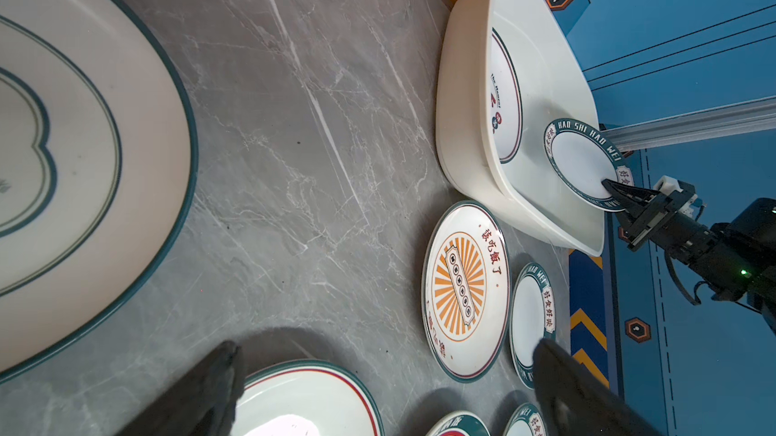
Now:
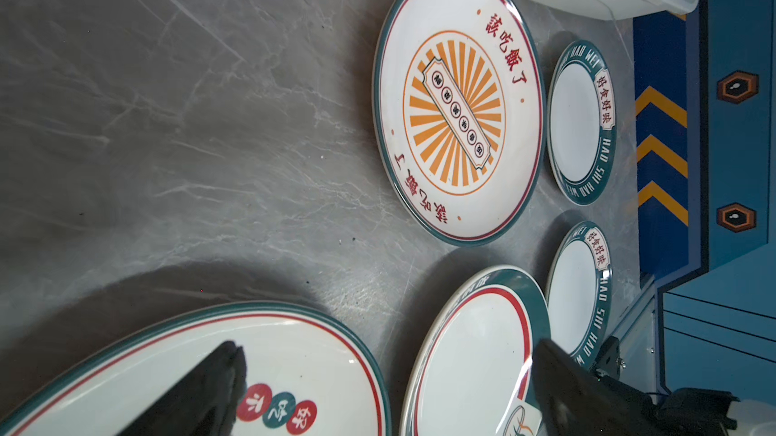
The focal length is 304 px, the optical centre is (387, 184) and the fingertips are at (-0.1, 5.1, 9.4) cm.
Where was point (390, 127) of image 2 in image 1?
[426, 282]
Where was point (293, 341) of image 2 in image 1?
[343, 411]
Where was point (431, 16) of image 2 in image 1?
[455, 223]
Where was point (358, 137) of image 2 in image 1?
[405, 284]
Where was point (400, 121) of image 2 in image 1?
[430, 279]
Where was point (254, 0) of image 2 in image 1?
[382, 197]
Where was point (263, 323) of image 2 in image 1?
[340, 386]
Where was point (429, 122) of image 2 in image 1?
[444, 284]
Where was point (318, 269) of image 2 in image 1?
[364, 364]
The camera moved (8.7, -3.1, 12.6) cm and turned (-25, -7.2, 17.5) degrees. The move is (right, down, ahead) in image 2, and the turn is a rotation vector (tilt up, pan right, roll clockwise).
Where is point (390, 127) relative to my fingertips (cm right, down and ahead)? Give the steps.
Match in image 1: (426, 282)
Lens distortion: small
Without the rotation = (426, 282) rotated by (25, 7.2, -17.5) degrees = (471, 127)
Disparity in x = 471 − 390 = 81 px
Pixels from centre = 471 − 387 = 84 px
Depth = (focal length × move right − pixels from centre × move ahead) / disparity = (304 × 8.7 − 84 × 12.6) / 81 = (2644.8 − 1058.4) / 81 = 1586.4 / 81 = 19.6 cm
Right of the camera ≈ 0.1 cm
Down from the camera ≈ -3.4 cm
Offset = (right, down, depth) − fingertips = (0.1, -3.4, 19.6) − (-0.1, 5.1, 9.4) = (0.2, -8.5, 10.2) cm
Between the fingers? no
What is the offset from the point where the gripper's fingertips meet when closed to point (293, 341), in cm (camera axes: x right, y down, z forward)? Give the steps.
Match in image 1: (343, 411)
Lens distortion: small
Without the rotation = (343, 411) rotated by (25, 7.2, -17.5) degrees = (425, 246)
Disparity in x = 425 − 293 = 132 px
Pixels from centre = 425 − 387 = 38 px
Depth = (focal length × move right − pixels from centre × move ahead) / disparity = (304 × 8.7 − 38 × 12.6) / 132 = (2644.8 − 478.8) / 132 = 2166 / 132 = 16.4 cm
Right of the camera ≈ -5.1 cm
Down from the camera ≈ 7.9 cm
Offset = (right, down, depth) − fingertips = (-5.1, 7.9, 16.4) − (-0.1, 5.1, 9.4) = (-5.0, 2.8, 7.0) cm
Between the fingers? no
